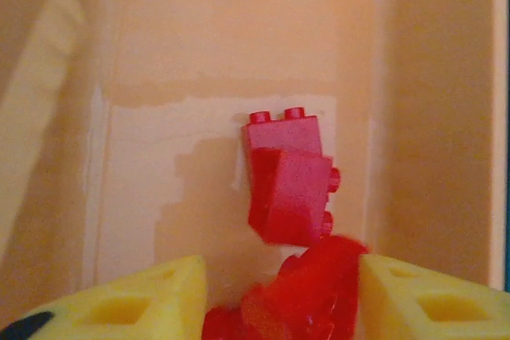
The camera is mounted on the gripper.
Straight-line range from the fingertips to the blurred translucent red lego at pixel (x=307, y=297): 11 mm.
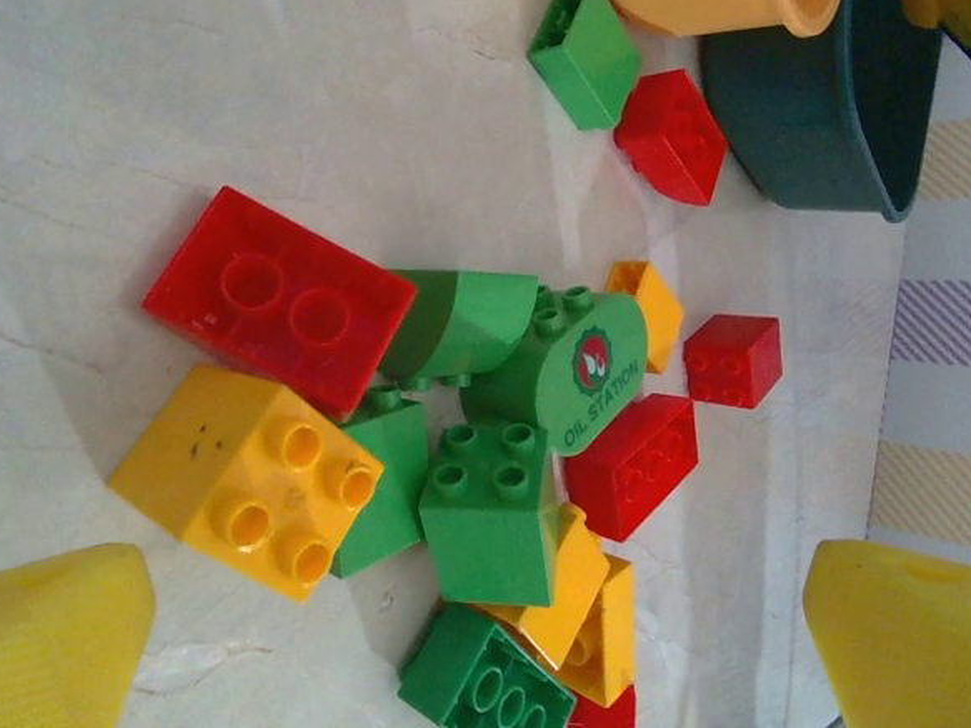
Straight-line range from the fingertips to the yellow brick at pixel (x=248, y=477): 47 mm.
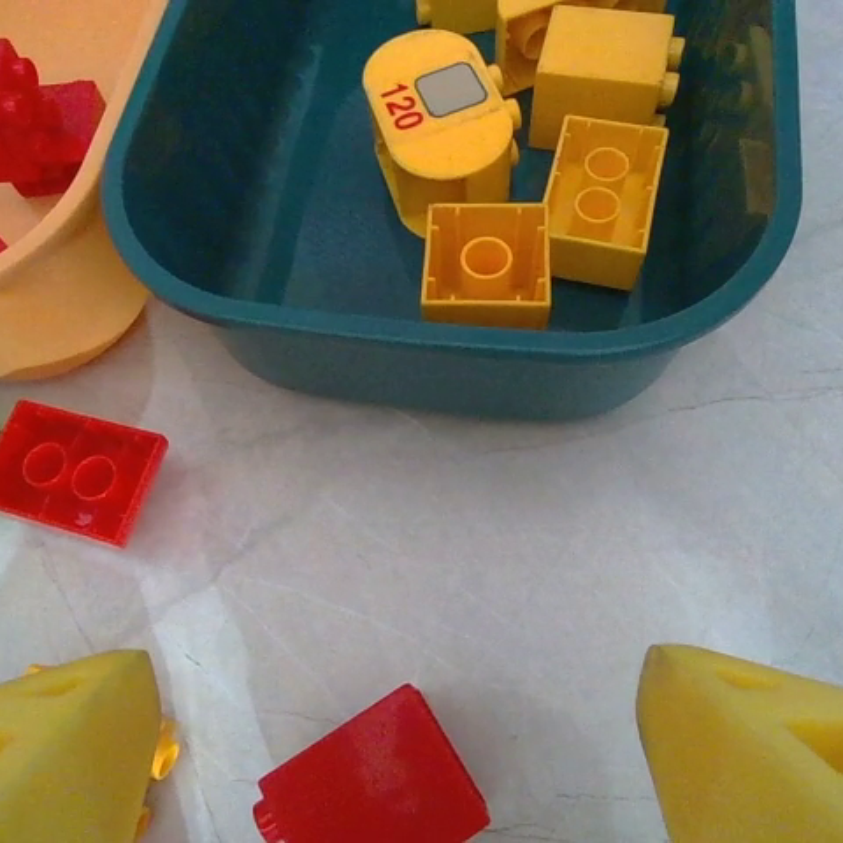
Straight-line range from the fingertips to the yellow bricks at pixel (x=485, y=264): 120 mm.
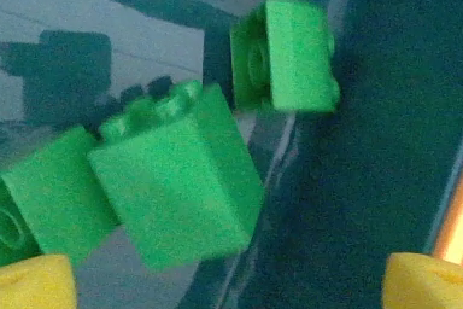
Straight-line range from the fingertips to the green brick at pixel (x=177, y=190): 34 mm.
